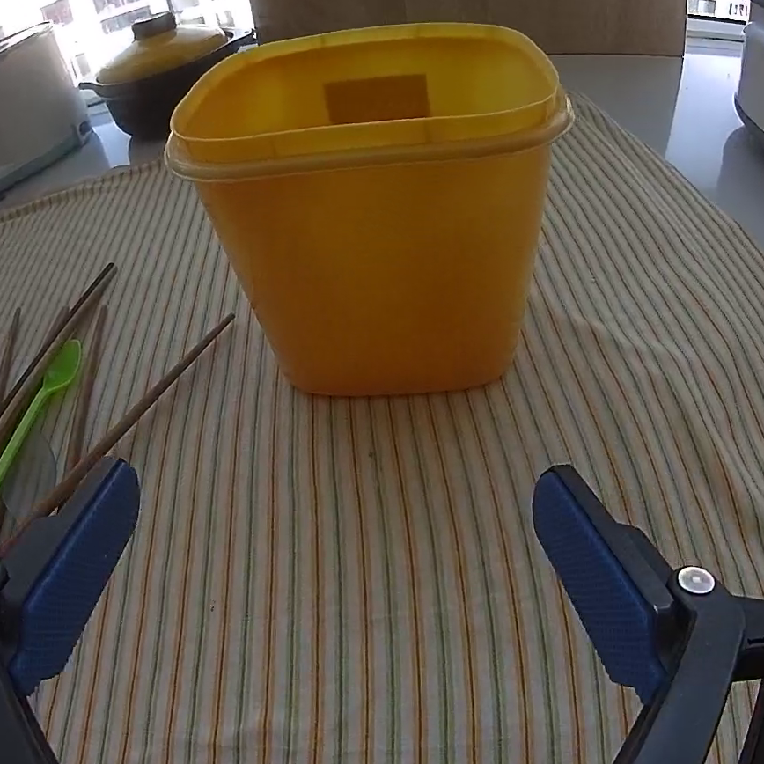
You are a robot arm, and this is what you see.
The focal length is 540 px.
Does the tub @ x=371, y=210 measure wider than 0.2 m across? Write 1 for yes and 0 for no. 0
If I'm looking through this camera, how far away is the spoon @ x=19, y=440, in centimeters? 25.1
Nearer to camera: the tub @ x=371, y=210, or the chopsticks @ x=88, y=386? tub
